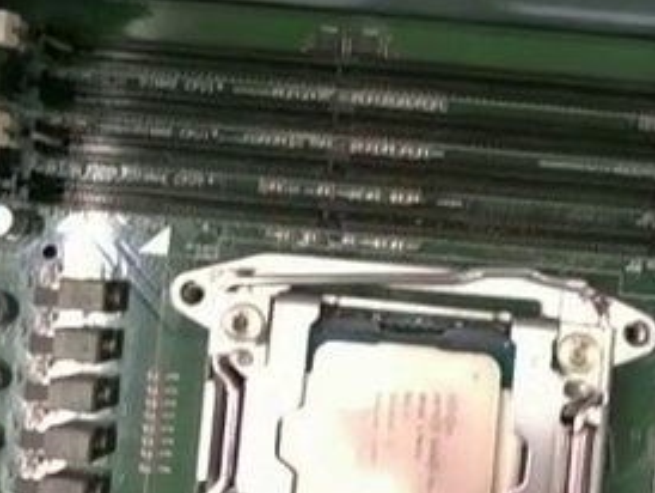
**Distance from point (276,491) to the thin silver square-framed cpu cover at (574,412) in millimeters?**
63 millimetres

**What distance is point (221,302) from the camera at in millimeters?**
200 millimetres

**what is distance of point (268,149) to the camera
(in millimeters)**
202 millimetres

